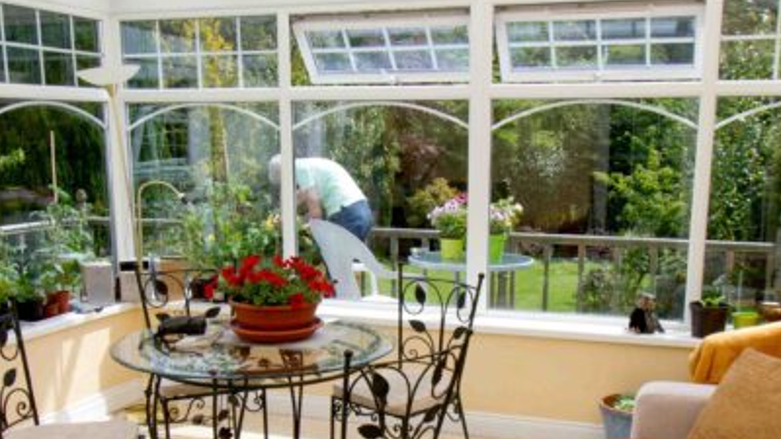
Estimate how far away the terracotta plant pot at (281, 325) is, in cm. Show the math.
Edges: (230, 322), (320, 321)
Physical size ≈ 34.7 cm
Size in pixels = √((320 − 230)² + (322 − 321)²) = 90 px
Focal length ≈ 890 px
Distance = focal length × physical size / size in pixels = 890 × 34.7 / 90 = 343.1 cm
